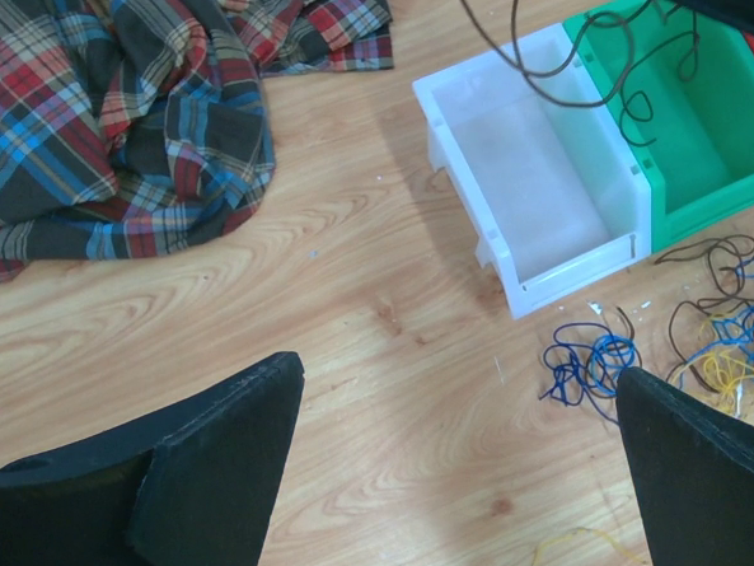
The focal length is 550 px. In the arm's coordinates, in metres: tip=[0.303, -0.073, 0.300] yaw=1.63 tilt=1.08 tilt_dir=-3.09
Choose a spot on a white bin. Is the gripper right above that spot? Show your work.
White bin: at (548, 195)
Where the gripper would land: (450, 398)
Error right in the image ≈ 0.078 m
Error up in the image ≈ 0.169 m
Image right, in the arm's axes = (cos(yaw), sin(yaw)) = (cos(1.63), sin(1.63)) = (-0.059, 0.998)
Image up, in the arm's axes = (-sin(yaw), cos(yaw)) = (-0.998, -0.059)
Move = error right × image right + error up × image up = 0.078 × (-0.059, 0.998) + 0.169 × (-0.998, -0.059) = (-0.173, 0.068) m
New position = tip + move = (0.303, -0.073) + (-0.173, 0.068) = (0.130, -0.005) m
Length of the move = √((-0.173)² + 0.068²) = 0.186 m
Lined up (within 0.02 m)? 0.186 ≥ 0.02, so no
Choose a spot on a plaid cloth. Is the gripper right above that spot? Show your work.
Plaid cloth: at (76, 117)
Where the gripper would land: (450, 398)
Error right in the image ≈ -0.277 m
Error up in the image ≈ 0.192 m
Image right, in the arm's axes = (cos(yaw), sin(yaw)) = (cos(1.63), sin(1.63)) = (-0.059, 0.998)
Image up, in the arm's axes = (-sin(yaw), cos(yaw)) = (-0.998, -0.059)
Move = error right × image right + error up × image up = -0.277 × (-0.059, 0.998) + 0.192 × (-0.998, -0.059) = (-0.175, -0.288) m
New position = tip + move = (0.303, -0.073) + (-0.175, -0.288) = (0.128, -0.361) m
Length of the move = √((-0.175)² + (-0.288)²) = 0.337 m
Lined up (within 0.02 m)? 0.337 ≥ 0.02, so no
